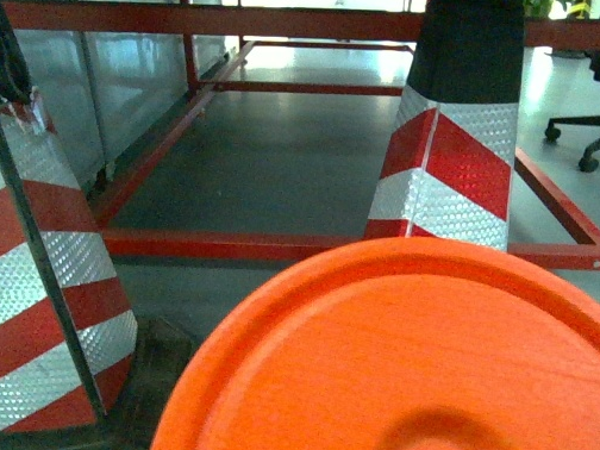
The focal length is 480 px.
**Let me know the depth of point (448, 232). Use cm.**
55.8 cm

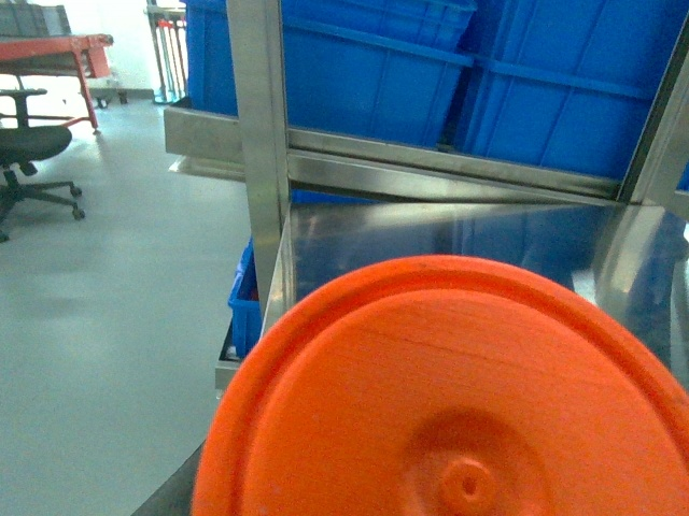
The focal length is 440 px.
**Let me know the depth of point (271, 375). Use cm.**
7.7 cm

